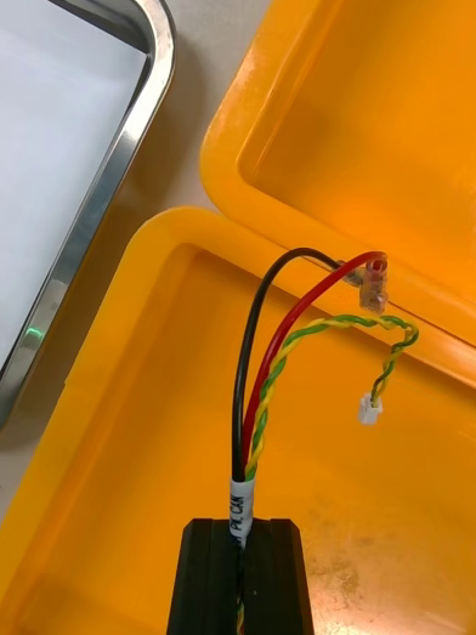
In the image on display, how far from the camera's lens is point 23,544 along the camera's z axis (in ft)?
0.72

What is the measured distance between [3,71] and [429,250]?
0.791ft

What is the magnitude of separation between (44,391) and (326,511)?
0.580 feet

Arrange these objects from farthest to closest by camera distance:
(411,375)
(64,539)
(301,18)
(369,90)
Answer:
(64,539)
(411,375)
(369,90)
(301,18)

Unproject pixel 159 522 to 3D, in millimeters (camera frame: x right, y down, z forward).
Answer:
(-46, 120, 285)

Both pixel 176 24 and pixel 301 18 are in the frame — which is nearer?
pixel 301 18

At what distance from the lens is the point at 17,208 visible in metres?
0.26

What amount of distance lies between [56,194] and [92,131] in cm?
3.8

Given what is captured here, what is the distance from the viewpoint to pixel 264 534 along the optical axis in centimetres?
9.9

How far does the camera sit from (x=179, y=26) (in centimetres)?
23.8

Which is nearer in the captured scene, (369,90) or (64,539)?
(369,90)

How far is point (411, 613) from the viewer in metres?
0.29

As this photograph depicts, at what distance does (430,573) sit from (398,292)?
19.3 centimetres

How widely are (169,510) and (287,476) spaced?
0.07 metres

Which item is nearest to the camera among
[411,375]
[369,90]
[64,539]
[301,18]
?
[301,18]

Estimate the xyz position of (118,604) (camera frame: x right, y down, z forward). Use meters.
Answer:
(-0.073, 0.175, 0.296)

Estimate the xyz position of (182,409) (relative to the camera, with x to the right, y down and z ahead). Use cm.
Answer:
(-3.1, 5.2, 27.2)

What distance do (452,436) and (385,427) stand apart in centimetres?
3.8

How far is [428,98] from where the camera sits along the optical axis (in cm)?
23.7

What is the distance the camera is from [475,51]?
0.23 metres

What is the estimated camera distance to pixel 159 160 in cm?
25.1

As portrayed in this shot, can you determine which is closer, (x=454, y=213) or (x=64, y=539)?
(x=454, y=213)

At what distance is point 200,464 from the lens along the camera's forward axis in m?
0.28
